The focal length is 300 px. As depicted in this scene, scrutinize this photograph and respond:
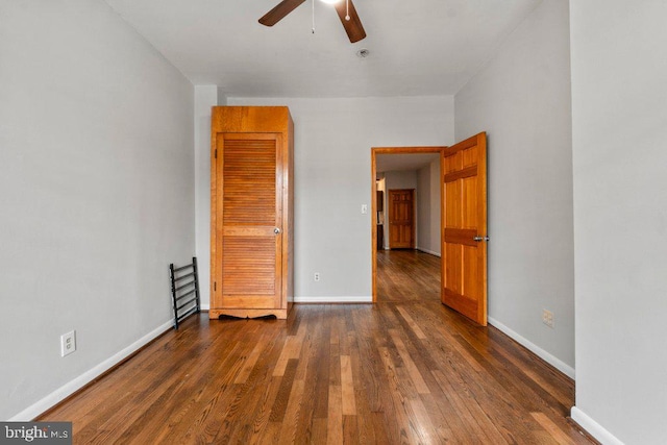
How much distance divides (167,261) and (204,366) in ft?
4.04

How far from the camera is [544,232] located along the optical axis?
7.37 ft

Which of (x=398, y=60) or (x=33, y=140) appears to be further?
(x=398, y=60)

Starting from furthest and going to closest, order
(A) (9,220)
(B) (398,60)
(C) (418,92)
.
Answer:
(C) (418,92)
(B) (398,60)
(A) (9,220)

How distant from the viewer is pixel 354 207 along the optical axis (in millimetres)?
3838

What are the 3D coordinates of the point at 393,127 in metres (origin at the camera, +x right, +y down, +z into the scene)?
(0.77, -1.22, 3.85)

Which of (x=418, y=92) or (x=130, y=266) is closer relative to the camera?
(x=130, y=266)

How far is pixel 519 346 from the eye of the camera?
8.08 ft

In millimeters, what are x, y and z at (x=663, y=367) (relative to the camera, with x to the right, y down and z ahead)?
(1251, 550, 1133)

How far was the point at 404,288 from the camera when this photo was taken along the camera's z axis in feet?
14.8

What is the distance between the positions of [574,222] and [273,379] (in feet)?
6.50

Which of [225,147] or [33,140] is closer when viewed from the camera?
[33,140]

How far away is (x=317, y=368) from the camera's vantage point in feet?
6.89

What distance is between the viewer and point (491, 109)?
296 cm

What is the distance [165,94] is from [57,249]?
1824mm

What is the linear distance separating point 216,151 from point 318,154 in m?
1.24

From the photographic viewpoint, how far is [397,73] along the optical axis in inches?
126

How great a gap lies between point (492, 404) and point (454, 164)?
248cm

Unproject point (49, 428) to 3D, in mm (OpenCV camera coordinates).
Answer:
(-1432, 1041, 1506)

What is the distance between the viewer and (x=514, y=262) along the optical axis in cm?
262

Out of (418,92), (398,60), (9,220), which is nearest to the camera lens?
(9,220)

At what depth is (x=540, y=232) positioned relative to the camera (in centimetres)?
229

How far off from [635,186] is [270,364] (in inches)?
89.5
